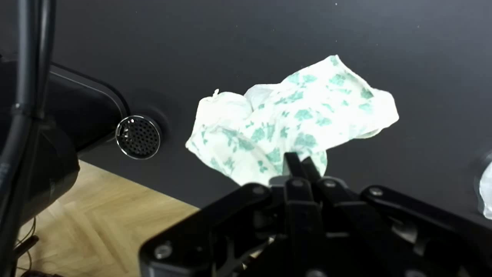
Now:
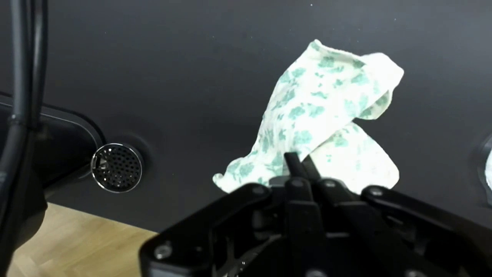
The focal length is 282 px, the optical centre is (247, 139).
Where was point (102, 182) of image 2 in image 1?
[125, 149]
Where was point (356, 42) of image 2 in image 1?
[376, 45]
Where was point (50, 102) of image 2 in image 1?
[83, 71]
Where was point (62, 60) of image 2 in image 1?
[95, 34]
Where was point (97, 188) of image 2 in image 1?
[121, 153]
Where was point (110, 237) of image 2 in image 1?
[127, 189]
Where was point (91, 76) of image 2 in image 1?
[120, 51]
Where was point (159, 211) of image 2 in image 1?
[172, 179]
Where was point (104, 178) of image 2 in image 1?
[127, 145]
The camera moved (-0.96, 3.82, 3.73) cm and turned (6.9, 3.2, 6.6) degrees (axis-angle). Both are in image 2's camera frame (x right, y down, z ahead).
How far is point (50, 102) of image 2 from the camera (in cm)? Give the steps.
Match in image 1: (83, 71)
Lens distortion: small
Corrected for the turn = (83, 71) rotated by (-6.9, -3.2, -6.6) degrees = (59, 125)
Shift in y = 125 − 102 = 23 px
Pixels from centre = 125 − 139 = -14 px
Depth = (focal length × move down − pixels from centre × move ahead) ÷ shift = (282 × 3.82 − (-14) × 3.73) ÷ 23 = (1077.24 − (-52.22)) ÷ 23 = 1129.46 ÷ 23 = 49.1 cm
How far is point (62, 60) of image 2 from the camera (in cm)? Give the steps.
Match in image 1: (95, 34)
Lens distortion: small
Corrected for the turn = (95, 34) rotated by (-6.9, -3.2, -6.6) degrees = (70, 87)
Shift in y = 87 − 60 = 27 px
Pixels from centre = 87 − 139 = -52 px
Depth = (focal length × move down − pixels from centre × move ahead) ÷ shift = (282 × 3.82 − (-52) × 3.73) ÷ 27 = (1077.24 − (-193.96)) ÷ 27 = 1271.2 ÷ 27 = 47.1 cm
